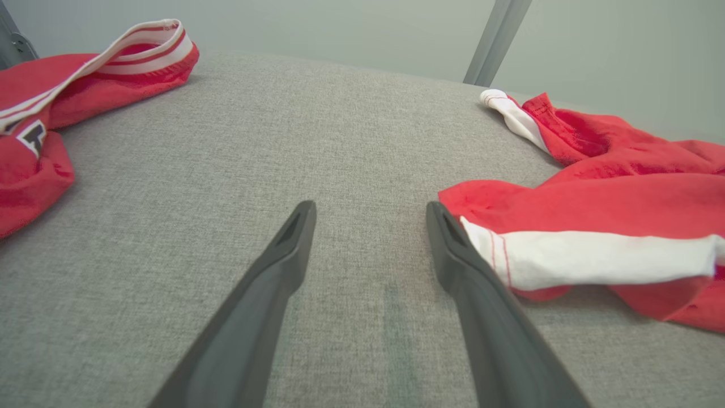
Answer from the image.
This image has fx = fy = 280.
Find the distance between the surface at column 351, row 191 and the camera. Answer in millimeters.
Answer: approximately 175 millimeters
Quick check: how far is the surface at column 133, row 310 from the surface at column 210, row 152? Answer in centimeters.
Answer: approximately 10.3 centimeters
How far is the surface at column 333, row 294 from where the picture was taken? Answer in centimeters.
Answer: approximately 13.1 centimeters
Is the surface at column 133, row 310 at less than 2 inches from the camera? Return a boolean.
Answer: false
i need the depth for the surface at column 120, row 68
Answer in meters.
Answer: approximately 0.201 meters
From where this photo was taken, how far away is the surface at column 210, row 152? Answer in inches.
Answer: approximately 7.1 inches
